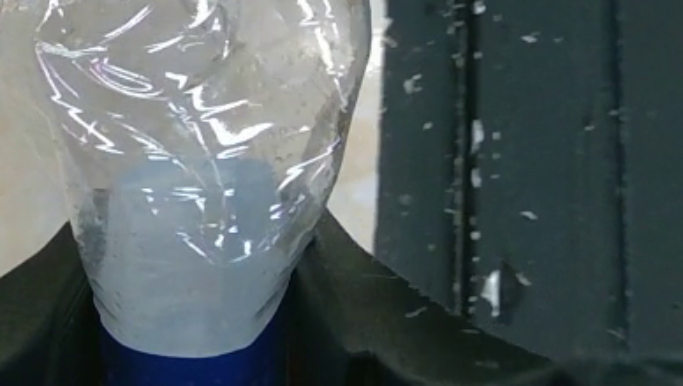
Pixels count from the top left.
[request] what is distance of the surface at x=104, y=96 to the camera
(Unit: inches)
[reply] Approx. 3.3 in
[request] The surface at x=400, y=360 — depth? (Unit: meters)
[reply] Approx. 0.074 m
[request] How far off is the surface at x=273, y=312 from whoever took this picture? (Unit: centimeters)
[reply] Approx. 10.3 cm
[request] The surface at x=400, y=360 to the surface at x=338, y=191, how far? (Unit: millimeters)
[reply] Approx. 256 mm
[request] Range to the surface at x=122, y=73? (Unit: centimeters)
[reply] Approx. 8.5 cm
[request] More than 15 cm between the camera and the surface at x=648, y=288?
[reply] Yes
